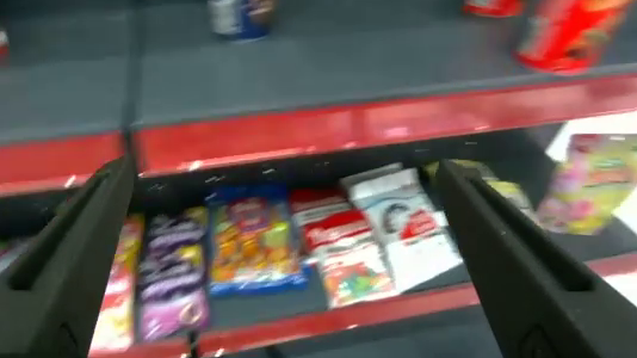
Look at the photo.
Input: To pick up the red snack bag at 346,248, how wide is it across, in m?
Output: Roughly 0.114 m.
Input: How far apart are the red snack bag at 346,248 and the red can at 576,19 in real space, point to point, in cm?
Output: ~44.2 cm
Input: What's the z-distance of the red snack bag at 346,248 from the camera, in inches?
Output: Around 27.3 in.
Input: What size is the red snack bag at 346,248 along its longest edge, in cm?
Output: About 16.2 cm, I think.
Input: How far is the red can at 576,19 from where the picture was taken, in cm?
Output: The camera is 36.1 cm from the red can at 576,19.
